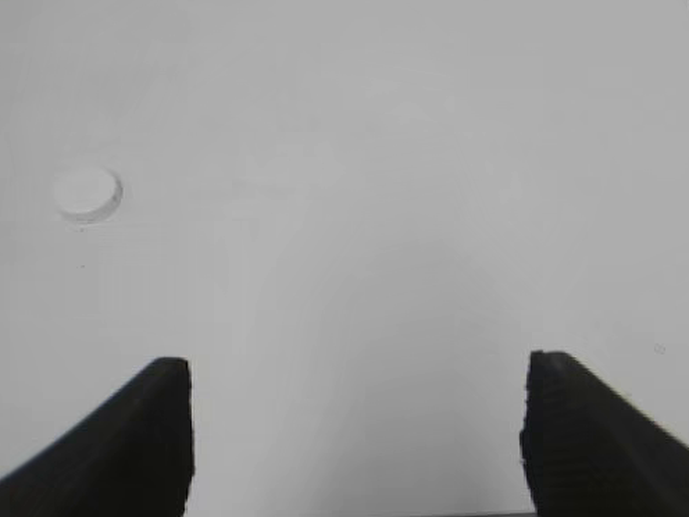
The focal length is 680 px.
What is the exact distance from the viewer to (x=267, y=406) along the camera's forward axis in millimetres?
376

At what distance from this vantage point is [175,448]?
110mm

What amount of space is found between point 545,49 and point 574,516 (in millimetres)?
492

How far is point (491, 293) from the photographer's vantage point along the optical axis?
41.1 cm

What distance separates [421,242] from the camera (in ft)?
1.421

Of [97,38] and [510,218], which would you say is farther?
[97,38]

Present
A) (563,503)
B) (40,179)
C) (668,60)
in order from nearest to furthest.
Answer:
(563,503) < (40,179) < (668,60)

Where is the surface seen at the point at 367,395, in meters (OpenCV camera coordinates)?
(0.013, 0.076, 0.378)

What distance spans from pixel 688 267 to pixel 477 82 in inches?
7.95

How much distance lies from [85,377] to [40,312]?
0.054 meters

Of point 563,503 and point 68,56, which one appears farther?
point 68,56

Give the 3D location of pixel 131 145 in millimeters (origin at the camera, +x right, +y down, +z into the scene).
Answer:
(-149, -79, 484)

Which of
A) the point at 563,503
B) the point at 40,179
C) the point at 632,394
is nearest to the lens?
the point at 563,503

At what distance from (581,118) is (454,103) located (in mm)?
91

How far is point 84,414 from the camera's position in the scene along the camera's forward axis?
377 mm

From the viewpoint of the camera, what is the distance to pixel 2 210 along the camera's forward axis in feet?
1.493

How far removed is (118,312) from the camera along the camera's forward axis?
0.411m

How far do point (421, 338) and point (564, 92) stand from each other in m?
0.234

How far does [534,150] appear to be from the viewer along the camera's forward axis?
47.3cm

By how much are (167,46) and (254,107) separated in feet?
0.324

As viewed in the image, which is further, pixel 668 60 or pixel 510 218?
pixel 668 60

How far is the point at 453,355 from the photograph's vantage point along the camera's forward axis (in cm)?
39.0

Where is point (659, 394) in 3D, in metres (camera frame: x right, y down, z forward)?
(0.174, 0.075, 0.373)
